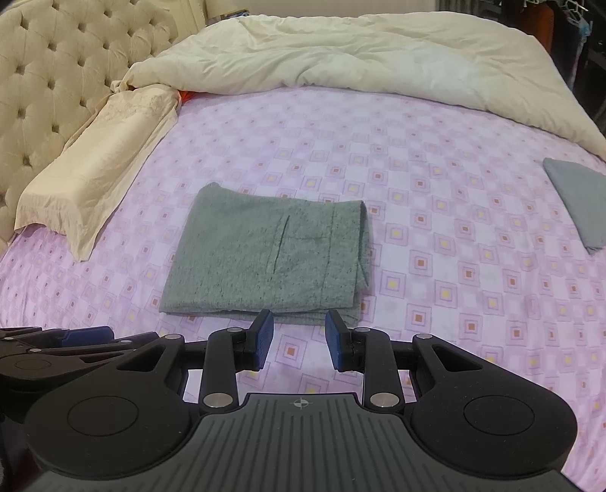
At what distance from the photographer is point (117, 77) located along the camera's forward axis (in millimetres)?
786

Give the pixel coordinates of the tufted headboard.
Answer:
(57, 76)

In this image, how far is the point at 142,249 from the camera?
481 mm

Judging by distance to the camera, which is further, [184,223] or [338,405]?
[184,223]

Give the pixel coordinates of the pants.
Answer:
(265, 257)

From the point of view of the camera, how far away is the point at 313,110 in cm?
63.6

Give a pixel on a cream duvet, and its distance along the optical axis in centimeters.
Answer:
(341, 57), 68.7 centimeters

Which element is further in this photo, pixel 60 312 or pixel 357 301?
pixel 60 312

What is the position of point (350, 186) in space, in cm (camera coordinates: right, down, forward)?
(8.7, -12.7, 47.3)

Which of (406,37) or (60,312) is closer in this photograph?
(60,312)

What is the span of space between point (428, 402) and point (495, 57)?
1048 millimetres

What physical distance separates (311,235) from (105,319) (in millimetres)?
382

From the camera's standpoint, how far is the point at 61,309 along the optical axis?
444mm

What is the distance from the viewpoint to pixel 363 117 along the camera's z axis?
1.941 ft

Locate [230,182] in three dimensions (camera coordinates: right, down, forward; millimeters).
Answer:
(-133, -151, 532)

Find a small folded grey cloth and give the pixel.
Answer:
(580,204)

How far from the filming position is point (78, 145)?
0.625 metres

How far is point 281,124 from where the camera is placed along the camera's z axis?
619mm

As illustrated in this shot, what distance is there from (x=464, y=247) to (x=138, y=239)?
1.859ft

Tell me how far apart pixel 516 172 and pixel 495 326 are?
34.2cm

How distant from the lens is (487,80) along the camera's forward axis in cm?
52.8
